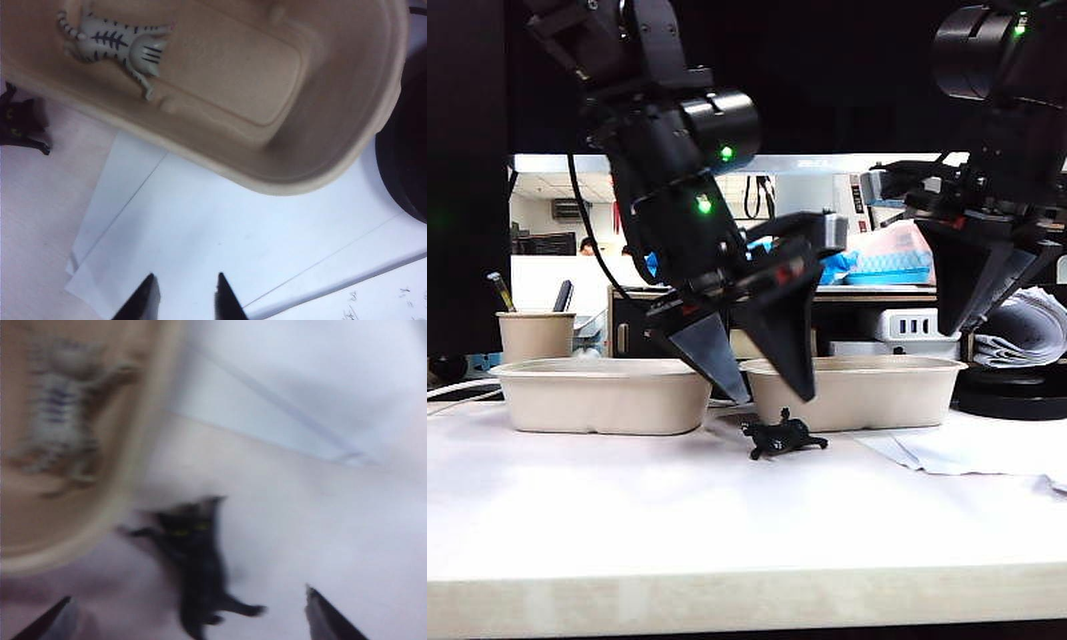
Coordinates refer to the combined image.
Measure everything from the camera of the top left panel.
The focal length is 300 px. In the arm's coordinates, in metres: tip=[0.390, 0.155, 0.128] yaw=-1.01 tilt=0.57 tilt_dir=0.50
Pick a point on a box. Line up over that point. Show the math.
Box: pixel (319, 180)
Where the gripper would land: (198, 223)
Error right in the picture ≈ 0.054 m
Error up in the picture ≈ 0.030 m
Picture right, in the arm's axes = (cos(yaw), sin(yaw)) = (cos(-1.01), sin(-1.01)) = (0.532, -0.847)
Picture up, in the arm's axes = (-sin(yaw), cos(yaw)) = (0.847, 0.532)
Move = error right × picture right + error up × picture up = 0.054 × (0.532, -0.847) + 0.030 × (0.847, 0.532) = (0.054, -0.030) m
Goal = tip + move = (0.390, 0.155) + (0.054, -0.030) = (0.444, 0.125) m
Distance to move = √(0.054² + (-0.030)²) = 0.062 m
Lined up already (within 0.02 m)? 0.062 ≥ 0.02, so no
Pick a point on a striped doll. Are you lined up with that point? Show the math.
Striped doll: pixel (116, 40)
Where the gripper would land: (198, 223)
Error right in the picture ≈ -0.043 m
Error up in the picture ≈ 0.100 m
Picture right, in the arm's axes = (cos(yaw), sin(yaw)) = (cos(-1.01), sin(-1.01)) = (0.532, -0.847)
Picture up, in the arm's axes = (-sin(yaw), cos(yaw)) = (0.847, 0.532)
Move = error right × picture right + error up × picture up = -0.043 × (0.532, -0.847) + 0.100 × (0.847, 0.532) = (0.062, 0.090) m
Goal = tip + move = (0.390, 0.155) + (0.062, 0.090) = (0.452, 0.245) m
Distance to move = √(0.062² + 0.090²) = 0.109 m
Lined up (within 0.02 m)? 0.109 ≥ 0.02, so no
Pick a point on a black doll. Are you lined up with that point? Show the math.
Black doll: pixel (16, 119)
Where the gripper would land: (198, 223)
Error right in the picture ≈ -0.102 m
Error up in the picture ≈ 0.059 m
Picture right, in the arm's axes = (cos(yaw), sin(yaw)) = (cos(-1.01), sin(-1.01)) = (0.532, -0.847)
Picture up, in the arm's axes = (-sin(yaw), cos(yaw)) = (0.847, 0.532)
Move = error right × picture right + error up × picture up = -0.102 × (0.532, -0.847) + 0.059 × (0.847, 0.532) = (-0.004, 0.118) m
Goal = tip + move = (0.390, 0.155) + (-0.004, 0.118) = (0.386, 0.273) m
Distance to move = √((-0.004)² + 0.118²) = 0.118 m
Lined up (within 0.02 m)? 0.118 ≥ 0.02, so no
